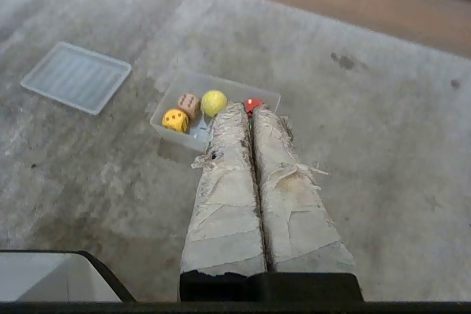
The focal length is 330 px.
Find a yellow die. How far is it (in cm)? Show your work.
Pixel: (174, 119)
Edges: (164, 115), (188, 123)
Apparent span = √((188 - 164)² + (123 - 115)²) = 25 px
Real span ≈ 6.0 cm
Depth = focal length × real span / apparent span = 330 × 6.0 / 25 = 79.2 cm
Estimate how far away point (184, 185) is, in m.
0.751
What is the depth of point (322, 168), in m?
0.754
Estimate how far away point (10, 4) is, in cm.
111.8
